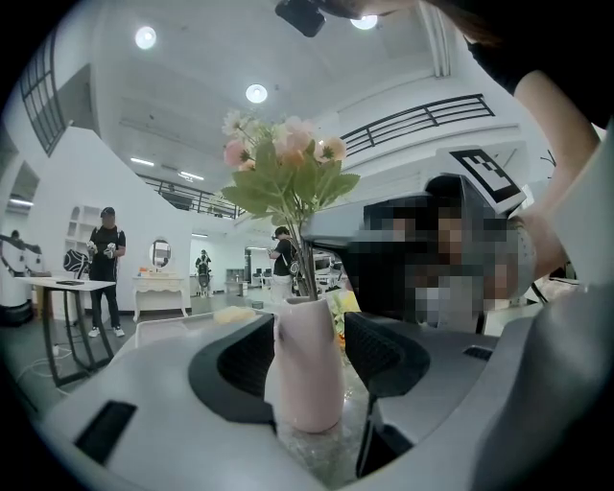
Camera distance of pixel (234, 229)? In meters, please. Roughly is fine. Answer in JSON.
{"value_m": 4.83}
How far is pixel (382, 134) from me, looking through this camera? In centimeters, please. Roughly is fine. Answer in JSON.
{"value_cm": 224}
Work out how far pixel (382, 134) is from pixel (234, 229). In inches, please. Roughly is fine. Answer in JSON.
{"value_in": 200}
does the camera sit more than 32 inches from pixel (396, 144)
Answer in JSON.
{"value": true}
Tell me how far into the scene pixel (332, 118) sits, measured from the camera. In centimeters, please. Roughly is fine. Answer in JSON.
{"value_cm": 341}
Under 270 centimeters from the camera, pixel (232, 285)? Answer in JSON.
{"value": false}
